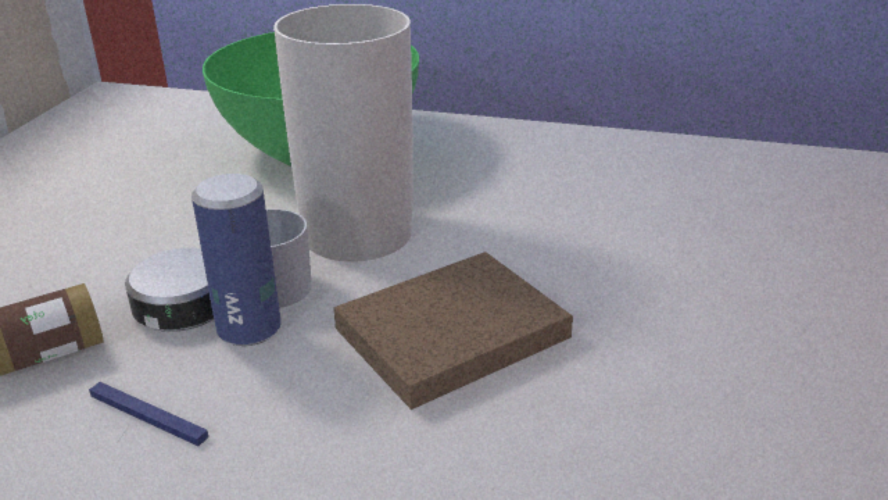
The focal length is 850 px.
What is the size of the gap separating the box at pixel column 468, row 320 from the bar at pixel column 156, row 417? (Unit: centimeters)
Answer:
Approximately 13.3 cm
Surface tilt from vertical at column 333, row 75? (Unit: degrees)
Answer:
Approximately 0 degrees
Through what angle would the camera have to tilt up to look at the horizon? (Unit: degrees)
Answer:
Approximately 32 degrees
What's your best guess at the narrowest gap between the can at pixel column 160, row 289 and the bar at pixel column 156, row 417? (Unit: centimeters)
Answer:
Approximately 7.3 cm
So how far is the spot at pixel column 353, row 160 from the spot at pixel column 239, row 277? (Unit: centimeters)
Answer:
Approximately 15.4 cm
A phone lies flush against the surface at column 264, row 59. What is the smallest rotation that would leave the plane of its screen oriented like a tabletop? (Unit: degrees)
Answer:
Approximately 74 degrees
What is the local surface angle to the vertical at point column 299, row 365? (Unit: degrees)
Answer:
Approximately 90 degrees
